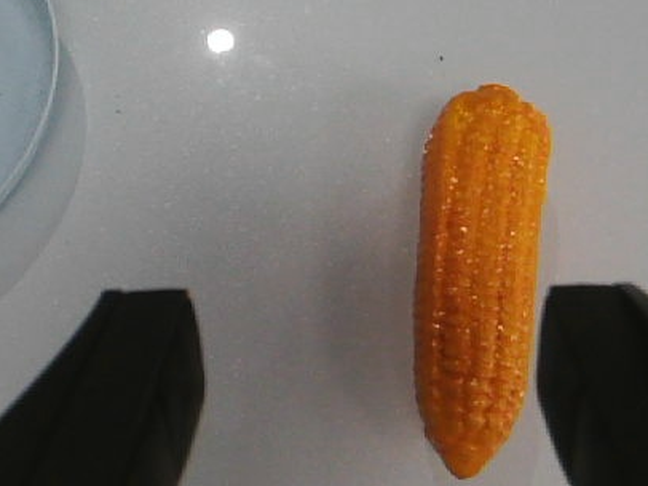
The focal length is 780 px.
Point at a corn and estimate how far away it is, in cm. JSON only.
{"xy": [481, 274], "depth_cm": 26.6}
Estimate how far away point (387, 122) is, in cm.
33.5
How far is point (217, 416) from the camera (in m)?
0.286
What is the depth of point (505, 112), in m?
0.291
